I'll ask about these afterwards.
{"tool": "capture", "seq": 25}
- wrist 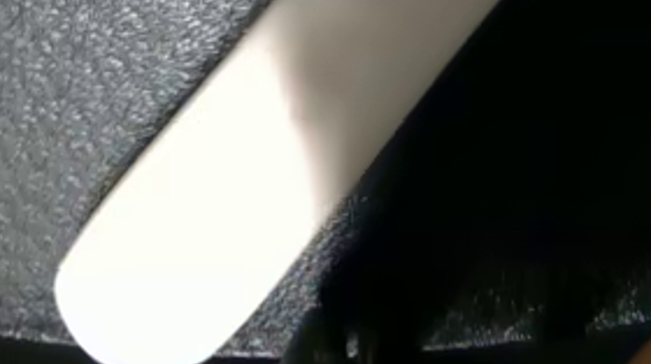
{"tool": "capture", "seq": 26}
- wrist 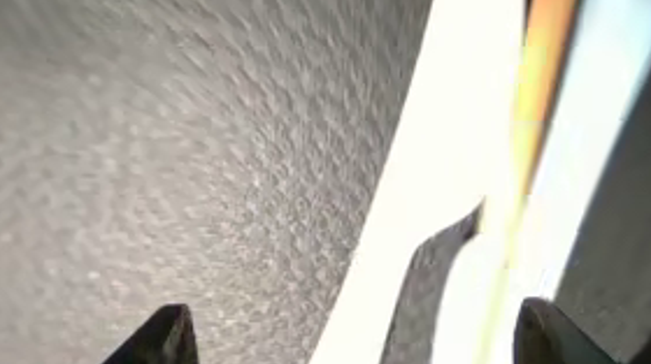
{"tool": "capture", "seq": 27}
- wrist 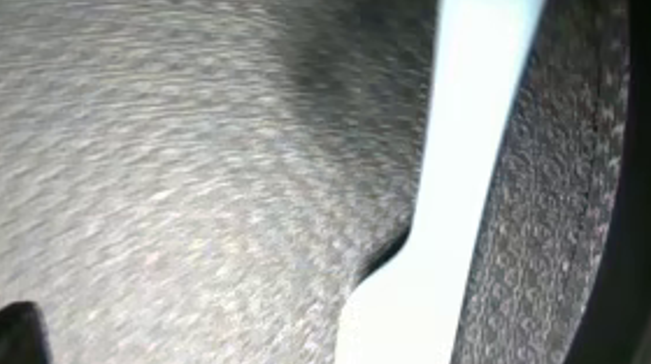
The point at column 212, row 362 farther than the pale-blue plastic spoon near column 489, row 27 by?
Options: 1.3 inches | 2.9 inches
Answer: 1.3 inches
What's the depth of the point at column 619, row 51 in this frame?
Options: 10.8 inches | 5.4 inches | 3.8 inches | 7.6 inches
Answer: 5.4 inches
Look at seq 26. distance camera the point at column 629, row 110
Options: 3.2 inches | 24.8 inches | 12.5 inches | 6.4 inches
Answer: 6.4 inches
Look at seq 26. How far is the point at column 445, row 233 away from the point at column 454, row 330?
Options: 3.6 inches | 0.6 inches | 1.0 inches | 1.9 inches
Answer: 1.0 inches
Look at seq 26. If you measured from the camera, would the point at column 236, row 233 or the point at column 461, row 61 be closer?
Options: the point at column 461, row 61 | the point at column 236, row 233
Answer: the point at column 461, row 61
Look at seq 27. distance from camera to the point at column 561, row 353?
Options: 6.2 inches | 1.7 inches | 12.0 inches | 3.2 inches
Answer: 6.2 inches
